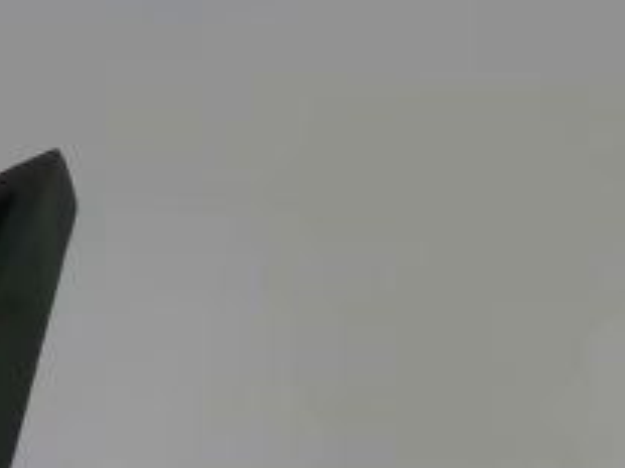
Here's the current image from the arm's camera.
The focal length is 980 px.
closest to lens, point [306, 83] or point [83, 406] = Point [83, 406]
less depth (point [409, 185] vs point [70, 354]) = Point [70, 354]
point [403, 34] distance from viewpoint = 0.407 m
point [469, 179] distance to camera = 0.340 m
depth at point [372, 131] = 0.362 m
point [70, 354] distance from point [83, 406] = 0.020 m
